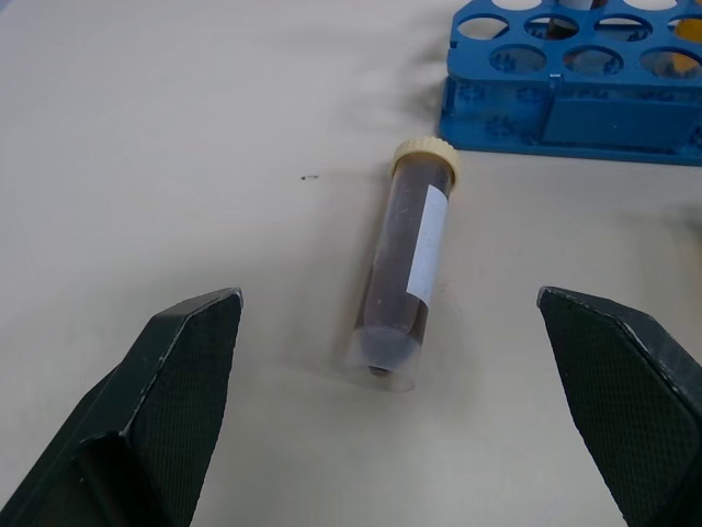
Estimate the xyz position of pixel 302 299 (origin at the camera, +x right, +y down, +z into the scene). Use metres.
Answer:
(-0.021, 0.015, 0.190)

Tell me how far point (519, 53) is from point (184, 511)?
250 mm

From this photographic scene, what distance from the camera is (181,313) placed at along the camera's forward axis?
76mm

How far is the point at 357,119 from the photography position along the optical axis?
0.852 feet

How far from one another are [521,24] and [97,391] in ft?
0.878

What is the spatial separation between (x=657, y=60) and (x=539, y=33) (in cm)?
6.1

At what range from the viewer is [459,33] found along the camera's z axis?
0.241 m

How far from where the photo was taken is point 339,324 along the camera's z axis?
7.18 inches

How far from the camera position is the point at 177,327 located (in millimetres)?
72

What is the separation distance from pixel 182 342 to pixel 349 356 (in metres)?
0.104

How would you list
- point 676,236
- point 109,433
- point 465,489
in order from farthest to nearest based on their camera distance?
point 676,236, point 465,489, point 109,433

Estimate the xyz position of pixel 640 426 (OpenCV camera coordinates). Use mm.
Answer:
(45, 25, 68)

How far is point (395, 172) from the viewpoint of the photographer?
21.3 cm

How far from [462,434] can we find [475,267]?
74mm

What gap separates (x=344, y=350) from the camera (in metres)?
0.175

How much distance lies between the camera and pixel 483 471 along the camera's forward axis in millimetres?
140

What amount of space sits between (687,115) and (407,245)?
0.507 ft

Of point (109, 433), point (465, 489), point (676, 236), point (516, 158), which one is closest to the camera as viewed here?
point (109, 433)

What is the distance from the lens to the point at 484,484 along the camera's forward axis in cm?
13.7

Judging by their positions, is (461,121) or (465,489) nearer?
(465,489)

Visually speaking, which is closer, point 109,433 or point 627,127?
point 109,433

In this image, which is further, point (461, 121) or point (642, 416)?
point (461, 121)

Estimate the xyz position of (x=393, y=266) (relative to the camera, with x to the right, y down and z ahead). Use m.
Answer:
(0.017, 0.001, 0.172)
